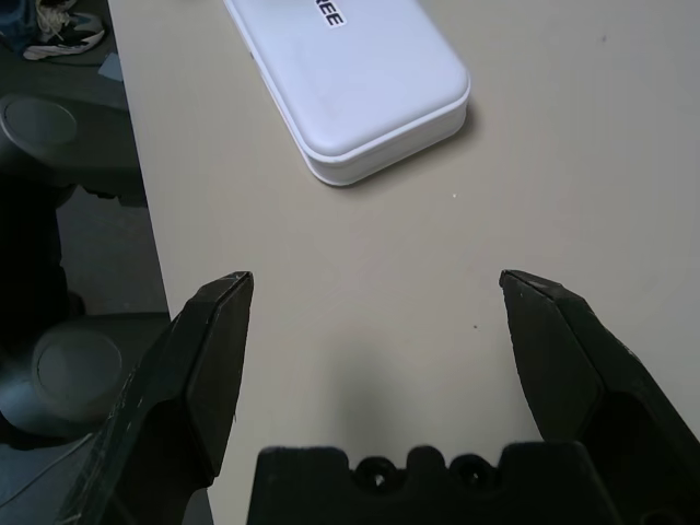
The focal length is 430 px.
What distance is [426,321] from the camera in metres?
0.19

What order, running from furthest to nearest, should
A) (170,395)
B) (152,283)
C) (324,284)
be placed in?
(152,283)
(324,284)
(170,395)

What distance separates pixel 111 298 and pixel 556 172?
1.05m

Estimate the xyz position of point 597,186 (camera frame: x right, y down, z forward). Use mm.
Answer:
(119, -36, 199)

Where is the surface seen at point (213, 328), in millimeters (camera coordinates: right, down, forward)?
(-27, 14, 92)

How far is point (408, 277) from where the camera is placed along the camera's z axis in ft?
0.65

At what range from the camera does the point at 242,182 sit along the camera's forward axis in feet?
0.73

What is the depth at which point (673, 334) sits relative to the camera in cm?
17.6

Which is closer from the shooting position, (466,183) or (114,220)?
(466,183)

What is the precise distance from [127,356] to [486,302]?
29.1cm

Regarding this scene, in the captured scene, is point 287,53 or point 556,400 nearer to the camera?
point 556,400

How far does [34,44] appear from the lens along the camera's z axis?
1.22 metres

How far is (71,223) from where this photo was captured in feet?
3.60

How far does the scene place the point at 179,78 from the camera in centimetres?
24.8

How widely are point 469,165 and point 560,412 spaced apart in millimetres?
146

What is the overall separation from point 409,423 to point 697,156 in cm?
17.9

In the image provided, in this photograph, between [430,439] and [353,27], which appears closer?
[430,439]

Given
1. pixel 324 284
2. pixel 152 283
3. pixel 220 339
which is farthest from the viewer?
pixel 152 283

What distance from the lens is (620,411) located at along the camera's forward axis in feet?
0.25

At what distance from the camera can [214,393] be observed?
0.09 m

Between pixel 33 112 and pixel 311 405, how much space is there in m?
0.39

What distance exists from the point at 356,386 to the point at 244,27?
195 millimetres

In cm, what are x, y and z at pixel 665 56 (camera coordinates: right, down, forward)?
(16.2, -10.4, 21.4)
